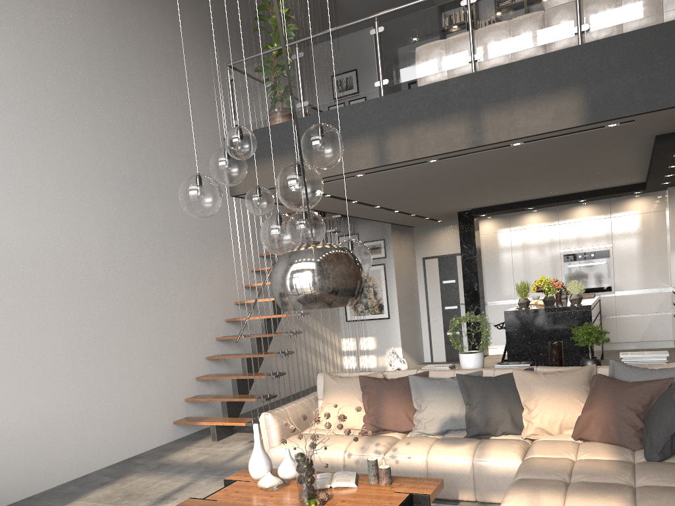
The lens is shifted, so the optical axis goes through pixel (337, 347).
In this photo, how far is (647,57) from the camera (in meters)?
4.24

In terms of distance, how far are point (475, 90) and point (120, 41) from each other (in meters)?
4.04

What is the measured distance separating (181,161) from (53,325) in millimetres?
2792

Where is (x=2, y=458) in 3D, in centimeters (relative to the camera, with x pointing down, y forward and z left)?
(96, 495, 288)

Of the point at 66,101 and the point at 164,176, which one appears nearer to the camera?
the point at 66,101

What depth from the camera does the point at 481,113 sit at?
481 cm

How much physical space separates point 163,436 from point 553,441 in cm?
443

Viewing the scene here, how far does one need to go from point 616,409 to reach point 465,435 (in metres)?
1.08

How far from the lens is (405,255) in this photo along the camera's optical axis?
35.1 ft

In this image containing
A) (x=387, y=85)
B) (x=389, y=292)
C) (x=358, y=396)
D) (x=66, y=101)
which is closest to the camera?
(x=358, y=396)

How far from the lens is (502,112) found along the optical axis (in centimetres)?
474

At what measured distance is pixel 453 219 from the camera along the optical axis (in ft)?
34.0

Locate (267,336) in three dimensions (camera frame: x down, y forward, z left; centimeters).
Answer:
(-13, 719, 88)

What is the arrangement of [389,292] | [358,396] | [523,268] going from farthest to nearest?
1. [389,292]
2. [523,268]
3. [358,396]

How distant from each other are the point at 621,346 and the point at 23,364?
8086 mm

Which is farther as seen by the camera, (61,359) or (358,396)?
(61,359)

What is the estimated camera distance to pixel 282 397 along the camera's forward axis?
8.93 m

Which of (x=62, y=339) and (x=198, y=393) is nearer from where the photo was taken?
(x=62, y=339)

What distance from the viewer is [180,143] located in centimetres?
714

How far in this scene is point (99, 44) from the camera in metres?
6.08

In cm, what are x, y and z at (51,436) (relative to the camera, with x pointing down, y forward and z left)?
(84, 538, 266)

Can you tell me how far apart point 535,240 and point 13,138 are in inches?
287

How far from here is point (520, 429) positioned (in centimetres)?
419
